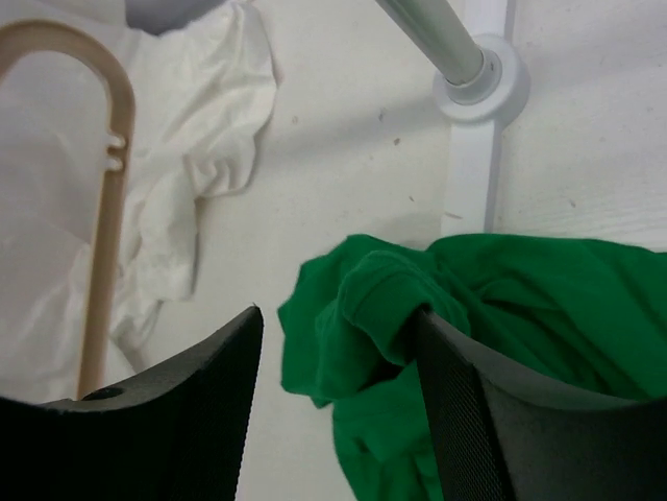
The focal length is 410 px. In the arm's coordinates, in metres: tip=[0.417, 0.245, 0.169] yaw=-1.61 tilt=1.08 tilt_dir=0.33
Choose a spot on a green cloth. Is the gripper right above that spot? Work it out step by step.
Green cloth: pixel (575, 308)
Where the gripper would land: (337, 306)
Gap right in the picture ≈ 0.068 m
Gap up in the picture ≈ -0.003 m
Picture right, in the arm's axes = (cos(yaw), sin(yaw)) = (cos(-1.61), sin(-1.61)) = (-0.039, -0.999)
Picture up, in the arm's axes = (-sin(yaw), cos(yaw)) = (0.999, -0.039)
Move = gap right · picture right + gap up · picture up = 0.068 · (-0.039, -0.999) + (-0.003) · (0.999, -0.039) = (-0.006, -0.068) m
New position = tip + move = (0.417, 0.245) + (-0.006, -0.068) = (0.411, 0.177) m
Distance to move = √((-0.006)² + (-0.068)²) = 0.068 m
Lined up (within 0.02 m)? 0.068 ≥ 0.02, so no
